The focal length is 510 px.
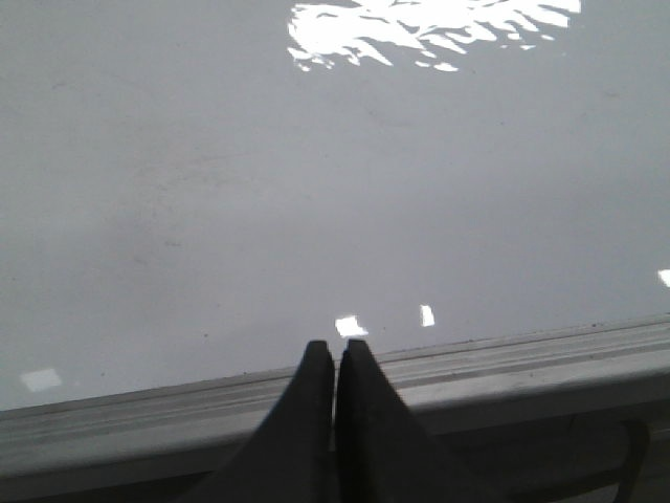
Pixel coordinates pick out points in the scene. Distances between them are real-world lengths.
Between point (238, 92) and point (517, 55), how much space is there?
0.103 meters

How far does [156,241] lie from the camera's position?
174 millimetres

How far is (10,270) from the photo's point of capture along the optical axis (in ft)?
0.556

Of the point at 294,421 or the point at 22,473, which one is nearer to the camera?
the point at 294,421

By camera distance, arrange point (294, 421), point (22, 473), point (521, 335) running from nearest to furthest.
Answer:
1. point (294, 421)
2. point (22, 473)
3. point (521, 335)

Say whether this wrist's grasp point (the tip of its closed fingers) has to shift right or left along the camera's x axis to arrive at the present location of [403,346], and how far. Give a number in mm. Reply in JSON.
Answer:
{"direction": "right", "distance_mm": 23}

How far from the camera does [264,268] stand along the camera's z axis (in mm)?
176

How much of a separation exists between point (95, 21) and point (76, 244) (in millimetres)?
78

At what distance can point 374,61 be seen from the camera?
0.617 ft

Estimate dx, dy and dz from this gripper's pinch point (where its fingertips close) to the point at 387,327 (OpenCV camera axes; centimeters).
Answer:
(1.8, 0.0, 6.0)

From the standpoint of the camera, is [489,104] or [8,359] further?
[489,104]

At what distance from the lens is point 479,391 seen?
0.173 metres

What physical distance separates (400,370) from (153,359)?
0.267ft

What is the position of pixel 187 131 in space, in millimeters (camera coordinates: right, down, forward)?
(-51, -35, 180)

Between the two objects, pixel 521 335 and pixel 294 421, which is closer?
pixel 294 421

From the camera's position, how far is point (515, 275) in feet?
0.594

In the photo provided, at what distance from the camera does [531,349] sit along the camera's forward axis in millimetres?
177

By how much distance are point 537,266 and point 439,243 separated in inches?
1.39

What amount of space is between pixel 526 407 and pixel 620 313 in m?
0.046

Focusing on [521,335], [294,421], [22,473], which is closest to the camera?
[294,421]

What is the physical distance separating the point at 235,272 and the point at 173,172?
0.134 feet

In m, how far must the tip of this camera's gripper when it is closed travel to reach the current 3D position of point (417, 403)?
0.064

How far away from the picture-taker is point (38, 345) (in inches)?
6.54

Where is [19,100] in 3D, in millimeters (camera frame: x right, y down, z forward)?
(-107, -44, 177)

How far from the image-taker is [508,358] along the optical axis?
0.176 m

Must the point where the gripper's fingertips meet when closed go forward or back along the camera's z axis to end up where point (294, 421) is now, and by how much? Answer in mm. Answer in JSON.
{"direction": "back", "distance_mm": 37}

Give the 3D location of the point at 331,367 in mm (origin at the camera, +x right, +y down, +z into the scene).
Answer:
(-1, 26, 99)
